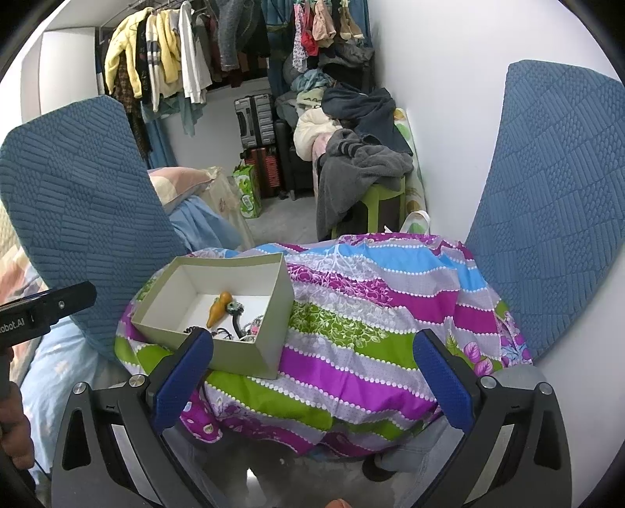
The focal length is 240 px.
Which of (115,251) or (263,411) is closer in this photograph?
(263,411)

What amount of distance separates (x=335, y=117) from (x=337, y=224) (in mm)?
578

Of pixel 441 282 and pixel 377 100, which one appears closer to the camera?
pixel 441 282

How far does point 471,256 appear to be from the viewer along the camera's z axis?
479 millimetres

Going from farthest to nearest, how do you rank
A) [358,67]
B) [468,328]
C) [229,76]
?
1. [229,76]
2. [358,67]
3. [468,328]

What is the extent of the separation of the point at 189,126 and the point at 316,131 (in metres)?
1.09

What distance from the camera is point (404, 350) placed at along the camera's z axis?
13.70 inches

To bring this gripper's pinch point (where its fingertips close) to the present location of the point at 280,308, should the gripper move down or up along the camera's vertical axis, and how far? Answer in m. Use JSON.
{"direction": "down", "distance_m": 0.037}

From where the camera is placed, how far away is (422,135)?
2.730 ft

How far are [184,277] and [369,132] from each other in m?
0.94

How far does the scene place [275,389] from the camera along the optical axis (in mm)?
313

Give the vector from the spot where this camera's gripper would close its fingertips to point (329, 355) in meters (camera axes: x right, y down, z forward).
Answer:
(0.029, 0.109, 0.219)

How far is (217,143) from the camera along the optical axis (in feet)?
6.80

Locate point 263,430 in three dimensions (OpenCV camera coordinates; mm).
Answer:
(-83, 300, 341)

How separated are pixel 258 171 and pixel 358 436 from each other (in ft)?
5.82

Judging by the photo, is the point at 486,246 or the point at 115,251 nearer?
the point at 115,251

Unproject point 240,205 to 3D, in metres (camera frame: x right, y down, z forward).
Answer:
(-0.310, -0.245, 1.010)

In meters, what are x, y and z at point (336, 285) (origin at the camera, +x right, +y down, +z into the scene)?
(0.050, 0.046, 0.457)

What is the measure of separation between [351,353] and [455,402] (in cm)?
30.5

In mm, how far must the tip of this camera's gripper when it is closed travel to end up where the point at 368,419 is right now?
262

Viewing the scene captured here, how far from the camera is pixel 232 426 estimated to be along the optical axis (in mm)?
314

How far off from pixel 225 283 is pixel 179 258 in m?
0.11

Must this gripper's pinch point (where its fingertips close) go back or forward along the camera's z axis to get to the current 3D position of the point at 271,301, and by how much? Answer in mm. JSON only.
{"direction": "forward", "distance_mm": 194}

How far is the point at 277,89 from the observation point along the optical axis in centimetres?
162.8

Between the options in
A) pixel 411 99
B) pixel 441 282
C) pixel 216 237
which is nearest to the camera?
pixel 441 282

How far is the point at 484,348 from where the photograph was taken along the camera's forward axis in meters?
0.31

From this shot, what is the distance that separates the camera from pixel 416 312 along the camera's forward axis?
0.41 m
